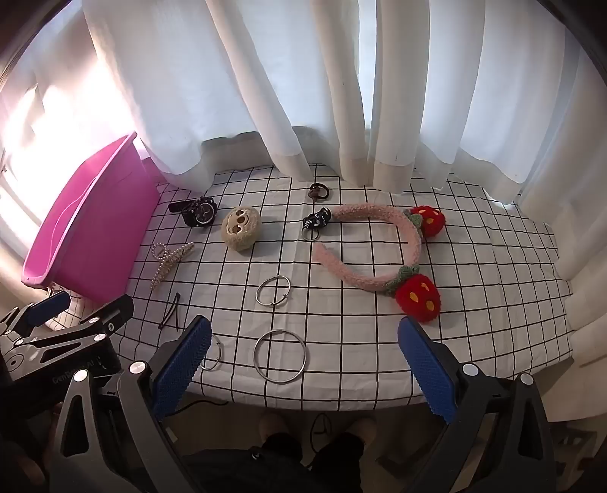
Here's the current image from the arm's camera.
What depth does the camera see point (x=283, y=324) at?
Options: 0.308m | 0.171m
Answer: 0.308m
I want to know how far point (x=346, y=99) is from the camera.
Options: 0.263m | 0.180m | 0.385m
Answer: 0.263m
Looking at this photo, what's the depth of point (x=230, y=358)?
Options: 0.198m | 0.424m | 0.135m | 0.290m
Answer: 0.290m
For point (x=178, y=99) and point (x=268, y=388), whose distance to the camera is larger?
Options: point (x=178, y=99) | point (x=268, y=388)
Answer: point (x=178, y=99)
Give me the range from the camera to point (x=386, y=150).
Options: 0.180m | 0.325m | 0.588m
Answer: 0.325m
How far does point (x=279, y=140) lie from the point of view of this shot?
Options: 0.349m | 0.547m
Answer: 0.349m
